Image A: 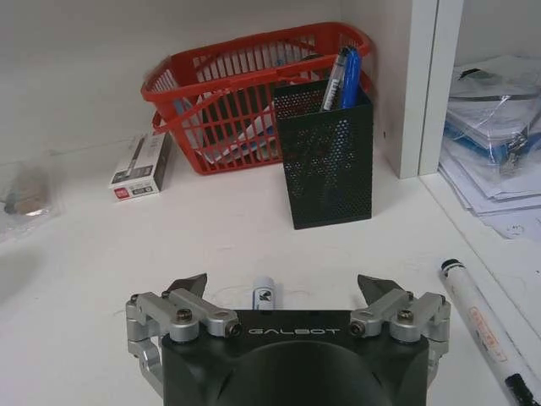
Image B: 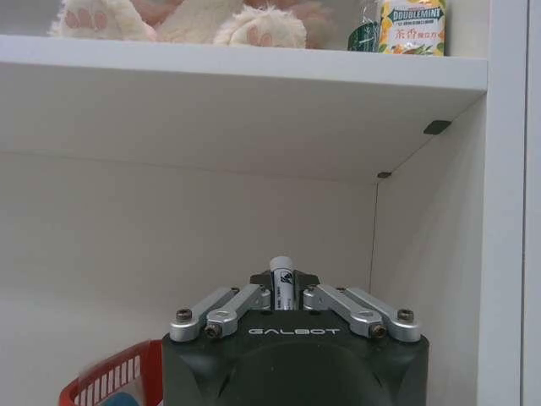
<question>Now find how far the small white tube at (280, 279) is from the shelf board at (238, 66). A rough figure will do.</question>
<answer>12 centimeters</answer>
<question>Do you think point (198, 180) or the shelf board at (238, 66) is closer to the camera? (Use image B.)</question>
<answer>the shelf board at (238, 66)</answer>
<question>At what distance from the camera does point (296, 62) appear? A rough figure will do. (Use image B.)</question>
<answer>18 centimeters</answer>
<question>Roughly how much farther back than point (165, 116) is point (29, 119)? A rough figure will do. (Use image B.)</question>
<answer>4 centimeters</answer>
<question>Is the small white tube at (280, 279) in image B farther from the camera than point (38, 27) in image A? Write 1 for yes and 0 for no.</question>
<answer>0</answer>
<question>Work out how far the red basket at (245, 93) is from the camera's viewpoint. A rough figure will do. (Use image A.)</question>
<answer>34 centimeters</answer>
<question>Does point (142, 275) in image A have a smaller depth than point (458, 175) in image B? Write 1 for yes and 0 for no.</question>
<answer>0</answer>
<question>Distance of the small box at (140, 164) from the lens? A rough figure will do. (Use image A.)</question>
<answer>42 centimeters</answer>
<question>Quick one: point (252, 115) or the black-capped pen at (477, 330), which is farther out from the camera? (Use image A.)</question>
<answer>point (252, 115)</answer>
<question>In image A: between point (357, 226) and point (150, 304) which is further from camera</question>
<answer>point (357, 226)</answer>
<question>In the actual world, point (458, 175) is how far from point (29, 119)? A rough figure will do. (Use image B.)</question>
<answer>35 centimeters</answer>
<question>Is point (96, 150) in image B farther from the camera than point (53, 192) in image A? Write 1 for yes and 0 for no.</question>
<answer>0</answer>
